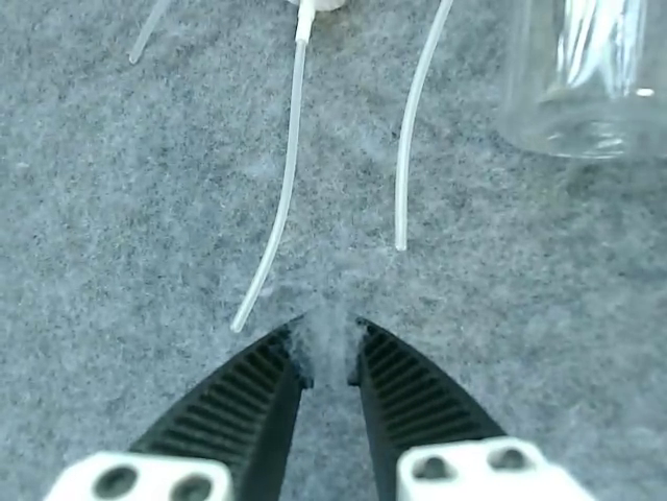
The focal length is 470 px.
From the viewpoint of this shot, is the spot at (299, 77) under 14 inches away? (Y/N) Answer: Y
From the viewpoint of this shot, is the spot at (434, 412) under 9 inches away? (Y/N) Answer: Y
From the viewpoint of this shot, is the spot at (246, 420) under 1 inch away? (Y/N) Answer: N
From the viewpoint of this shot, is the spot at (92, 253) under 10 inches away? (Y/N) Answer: Y
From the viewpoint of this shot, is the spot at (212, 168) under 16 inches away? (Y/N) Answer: Y
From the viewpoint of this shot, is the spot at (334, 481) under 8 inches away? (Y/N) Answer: Y
